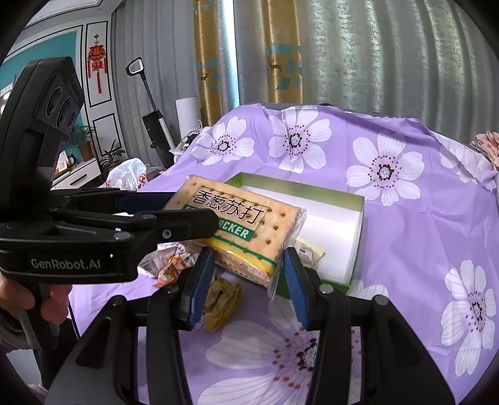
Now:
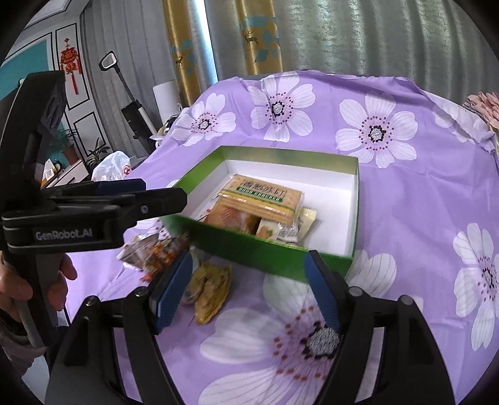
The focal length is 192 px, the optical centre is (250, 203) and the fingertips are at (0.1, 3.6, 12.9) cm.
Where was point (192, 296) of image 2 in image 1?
[205, 306]
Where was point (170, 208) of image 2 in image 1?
[196, 233]
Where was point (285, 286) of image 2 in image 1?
[289, 306]
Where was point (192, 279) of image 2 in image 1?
[209, 290]
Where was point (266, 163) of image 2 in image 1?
[280, 193]
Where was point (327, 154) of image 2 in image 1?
[336, 192]
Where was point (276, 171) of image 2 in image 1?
[289, 201]
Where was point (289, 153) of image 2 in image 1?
[302, 187]
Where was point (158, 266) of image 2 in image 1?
[175, 275]
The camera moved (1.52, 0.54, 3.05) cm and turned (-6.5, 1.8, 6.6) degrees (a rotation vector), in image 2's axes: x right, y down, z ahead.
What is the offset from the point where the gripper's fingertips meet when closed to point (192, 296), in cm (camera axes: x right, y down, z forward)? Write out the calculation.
In image 1: (205, 306)
Lens distortion: too large to triangulate
Depth by eye ≈ 18.1 cm
Right of the camera ≈ -6.2 cm
Down from the camera ≈ 10.0 cm
From the fingertips = (right, down, depth) − fingertips = (-6.2, 10.0, 18.1) − (0.1, 3.6, 12.9) = (-6.3, 6.4, 5.2) cm
Is that point where the fingertips would close? no
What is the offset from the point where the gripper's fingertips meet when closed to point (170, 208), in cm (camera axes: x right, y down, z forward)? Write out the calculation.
In image 1: (196, 233)
Lens distortion: too large to triangulate
Depth by eye ≈ 12.1 cm
Right of the camera ≈ -5.4 cm
Down from the camera ≈ 0.3 cm
From the fingertips = (right, down, depth) − fingertips = (-5.4, 0.3, 12.1) − (0.1, 3.6, 12.9) = (-5.5, -3.3, -0.8) cm
Is that point where the fingertips would close? no
